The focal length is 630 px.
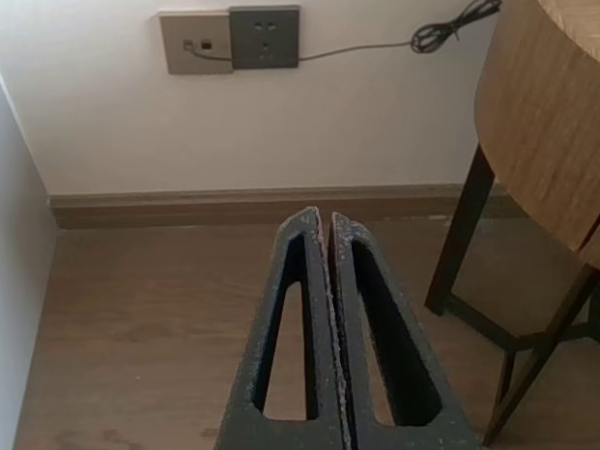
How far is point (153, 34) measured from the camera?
0.811 m

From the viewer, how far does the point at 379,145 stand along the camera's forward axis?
0.999 metres

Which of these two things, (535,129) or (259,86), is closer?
(535,129)

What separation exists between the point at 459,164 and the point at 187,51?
481 millimetres

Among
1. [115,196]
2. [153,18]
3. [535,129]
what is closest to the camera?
[535,129]

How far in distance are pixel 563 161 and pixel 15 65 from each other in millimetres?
701

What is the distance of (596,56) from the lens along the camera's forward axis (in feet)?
1.399

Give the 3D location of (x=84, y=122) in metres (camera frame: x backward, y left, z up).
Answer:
(-0.928, 0.322, 0.153)

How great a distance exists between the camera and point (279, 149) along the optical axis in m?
0.994

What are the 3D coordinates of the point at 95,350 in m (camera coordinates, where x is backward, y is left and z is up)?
(-0.981, 0.328, -0.200)

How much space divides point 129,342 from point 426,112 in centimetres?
58.2

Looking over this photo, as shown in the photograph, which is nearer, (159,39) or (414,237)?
(159,39)

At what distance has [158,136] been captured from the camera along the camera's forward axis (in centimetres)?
95.8

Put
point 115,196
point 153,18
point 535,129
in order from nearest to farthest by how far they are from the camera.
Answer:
point 535,129, point 153,18, point 115,196

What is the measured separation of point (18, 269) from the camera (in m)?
0.923

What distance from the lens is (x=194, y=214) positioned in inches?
43.76

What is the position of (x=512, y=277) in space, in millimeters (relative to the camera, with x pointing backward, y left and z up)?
(-1042, -348, -87)

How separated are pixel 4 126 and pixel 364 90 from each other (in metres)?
0.511

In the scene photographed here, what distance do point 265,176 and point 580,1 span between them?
63.0cm

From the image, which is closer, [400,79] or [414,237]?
[400,79]

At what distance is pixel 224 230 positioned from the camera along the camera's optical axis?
3.726 feet

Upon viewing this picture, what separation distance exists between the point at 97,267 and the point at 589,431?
81.9 centimetres

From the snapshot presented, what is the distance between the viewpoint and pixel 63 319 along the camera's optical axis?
1.020 meters
